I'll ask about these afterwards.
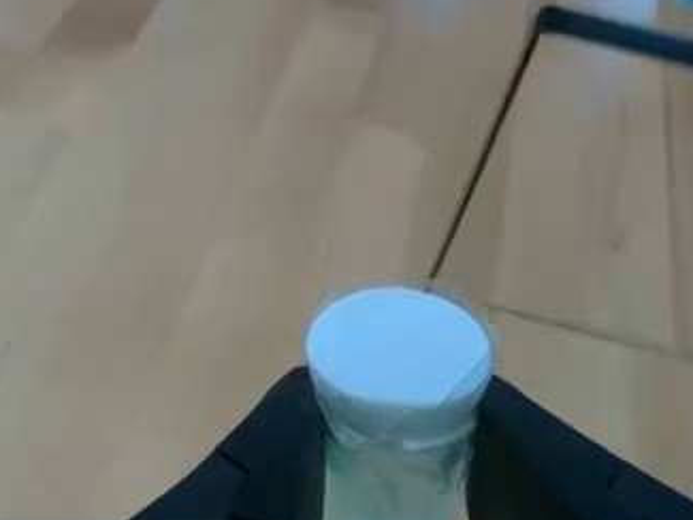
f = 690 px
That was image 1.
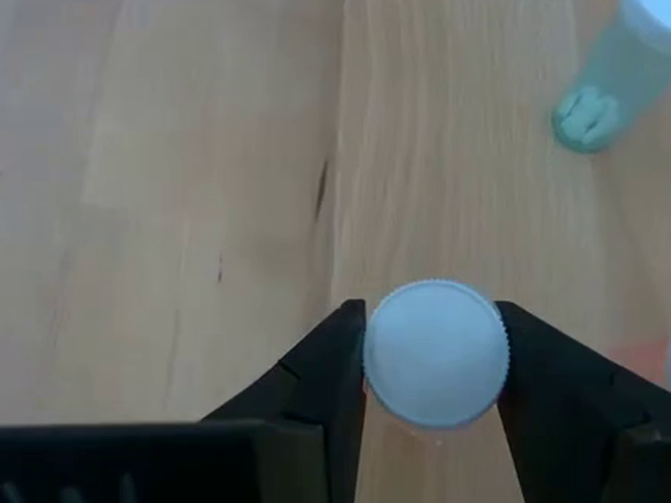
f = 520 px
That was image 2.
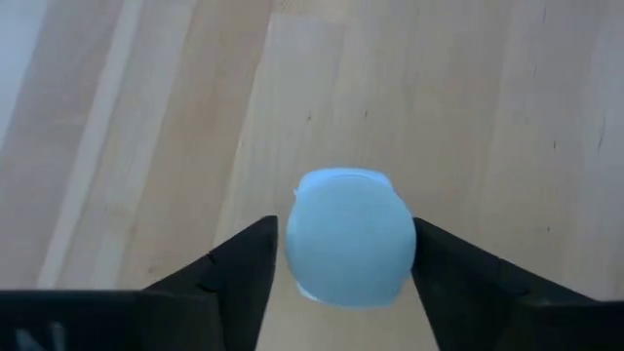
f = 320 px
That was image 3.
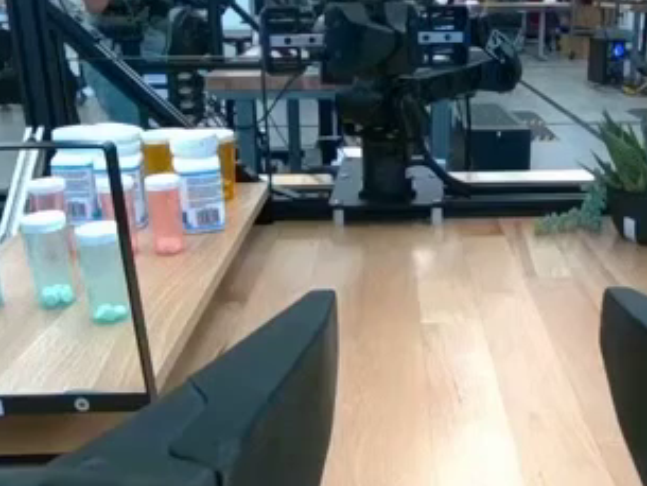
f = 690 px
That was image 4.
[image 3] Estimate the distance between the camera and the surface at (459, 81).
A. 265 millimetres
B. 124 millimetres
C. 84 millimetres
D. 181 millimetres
D. 181 millimetres
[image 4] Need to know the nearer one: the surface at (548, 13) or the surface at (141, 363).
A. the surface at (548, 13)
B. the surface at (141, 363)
B. the surface at (141, 363)
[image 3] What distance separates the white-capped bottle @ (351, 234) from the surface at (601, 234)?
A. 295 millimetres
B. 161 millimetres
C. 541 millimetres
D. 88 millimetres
B. 161 millimetres
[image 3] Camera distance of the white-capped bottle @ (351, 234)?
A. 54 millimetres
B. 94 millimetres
B. 94 millimetres
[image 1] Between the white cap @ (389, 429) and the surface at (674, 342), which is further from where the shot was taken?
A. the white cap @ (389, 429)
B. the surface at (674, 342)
B. the surface at (674, 342)
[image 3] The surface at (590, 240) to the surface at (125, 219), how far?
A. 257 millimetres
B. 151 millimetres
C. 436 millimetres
A. 257 millimetres
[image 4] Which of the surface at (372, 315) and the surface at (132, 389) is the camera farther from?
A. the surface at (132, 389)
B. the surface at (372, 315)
B. the surface at (372, 315)
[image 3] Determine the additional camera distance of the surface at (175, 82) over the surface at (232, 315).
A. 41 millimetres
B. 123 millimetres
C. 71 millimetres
B. 123 millimetres
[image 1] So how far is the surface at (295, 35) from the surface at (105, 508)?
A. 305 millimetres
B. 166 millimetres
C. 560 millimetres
A. 305 millimetres
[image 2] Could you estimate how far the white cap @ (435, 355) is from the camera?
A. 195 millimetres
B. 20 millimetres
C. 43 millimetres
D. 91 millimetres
D. 91 millimetres
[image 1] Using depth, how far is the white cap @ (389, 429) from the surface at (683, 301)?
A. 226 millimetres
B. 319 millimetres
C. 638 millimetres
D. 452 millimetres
B. 319 millimetres
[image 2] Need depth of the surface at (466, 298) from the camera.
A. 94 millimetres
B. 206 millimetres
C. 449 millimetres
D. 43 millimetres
A. 94 millimetres
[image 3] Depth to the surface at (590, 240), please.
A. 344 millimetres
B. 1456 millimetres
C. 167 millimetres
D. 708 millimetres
C. 167 millimetres
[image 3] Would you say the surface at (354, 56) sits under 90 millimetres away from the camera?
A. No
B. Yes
A. No
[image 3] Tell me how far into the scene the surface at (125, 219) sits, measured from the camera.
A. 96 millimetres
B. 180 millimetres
B. 180 millimetres
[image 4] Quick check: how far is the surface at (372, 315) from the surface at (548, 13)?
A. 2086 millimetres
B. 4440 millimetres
B. 4440 millimetres
